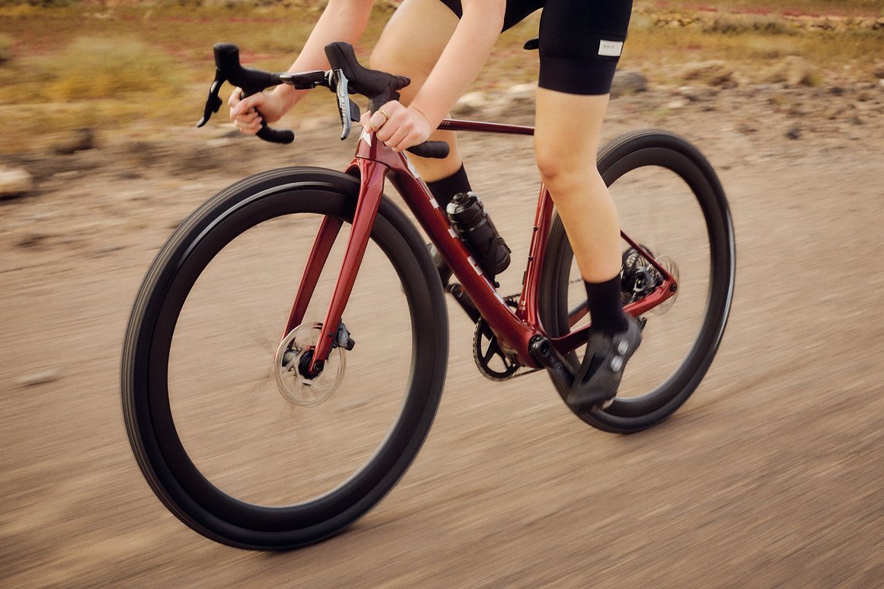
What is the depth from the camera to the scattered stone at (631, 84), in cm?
892.2
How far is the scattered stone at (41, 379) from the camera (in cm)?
306.2
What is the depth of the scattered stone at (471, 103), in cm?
777.3
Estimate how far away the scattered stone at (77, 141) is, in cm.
555.9
